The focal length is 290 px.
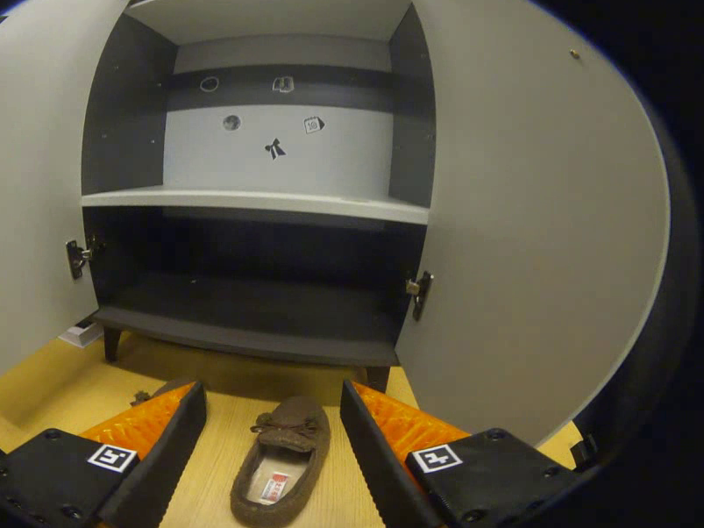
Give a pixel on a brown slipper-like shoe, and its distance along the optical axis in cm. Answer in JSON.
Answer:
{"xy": [280, 473], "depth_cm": 23.4}

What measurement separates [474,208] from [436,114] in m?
0.14

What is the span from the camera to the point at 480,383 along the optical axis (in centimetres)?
17.9

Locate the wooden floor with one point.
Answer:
(46,386)

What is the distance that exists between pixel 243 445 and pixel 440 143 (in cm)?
46.5

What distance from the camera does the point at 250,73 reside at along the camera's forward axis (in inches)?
17.51

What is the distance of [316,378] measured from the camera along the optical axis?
430mm

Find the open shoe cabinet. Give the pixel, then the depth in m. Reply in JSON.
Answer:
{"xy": [247, 316], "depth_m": 0.383}

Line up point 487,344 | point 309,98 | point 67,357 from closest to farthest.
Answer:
point 487,344 < point 67,357 < point 309,98

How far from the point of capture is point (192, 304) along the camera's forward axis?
14.97 inches

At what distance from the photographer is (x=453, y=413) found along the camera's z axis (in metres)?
0.20

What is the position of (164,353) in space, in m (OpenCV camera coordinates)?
(-0.325, 0.186, 0.396)

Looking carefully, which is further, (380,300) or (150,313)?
(380,300)

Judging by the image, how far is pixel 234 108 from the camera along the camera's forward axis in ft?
1.55

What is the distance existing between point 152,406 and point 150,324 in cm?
28.0

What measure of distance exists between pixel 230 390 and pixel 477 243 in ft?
1.30

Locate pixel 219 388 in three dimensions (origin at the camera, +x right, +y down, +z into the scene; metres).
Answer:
(-0.192, 0.221, 0.359)

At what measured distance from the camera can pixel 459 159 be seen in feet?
0.77

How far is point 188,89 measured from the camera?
0.43 meters

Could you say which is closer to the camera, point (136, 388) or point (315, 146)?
point (136, 388)
